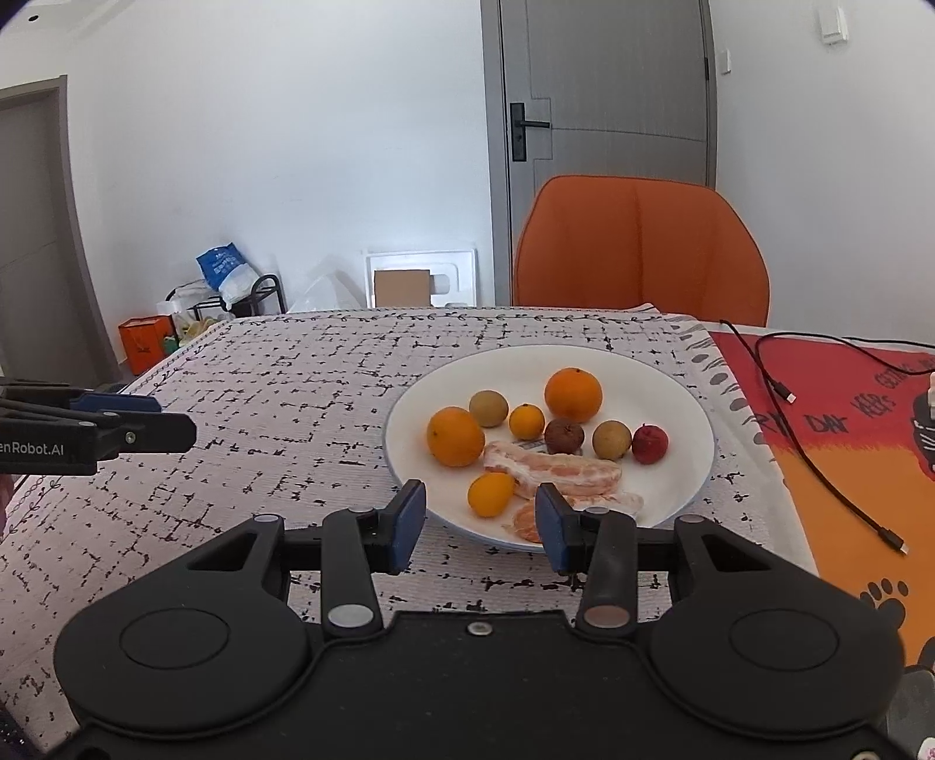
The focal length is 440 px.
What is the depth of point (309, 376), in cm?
40.4
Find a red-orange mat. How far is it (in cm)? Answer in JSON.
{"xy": [848, 445], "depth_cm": 27.1}
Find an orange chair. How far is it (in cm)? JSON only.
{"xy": [640, 246], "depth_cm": 74.1}
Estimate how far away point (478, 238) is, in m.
1.678
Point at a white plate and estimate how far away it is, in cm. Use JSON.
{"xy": [654, 397], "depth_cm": 29.6}
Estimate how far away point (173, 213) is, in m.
1.742
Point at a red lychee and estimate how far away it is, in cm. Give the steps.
Location: (650, 443)
Edge pixels: (647, 465), (652, 425)
Apparent span = sqrt((652 - 647)^2 + (465 - 425)^2) = 40 px
True span ≈ 2.5 cm
Distance = focal length * true span / apparent span = 440 * 2.5 / 40 = 27.5 cm
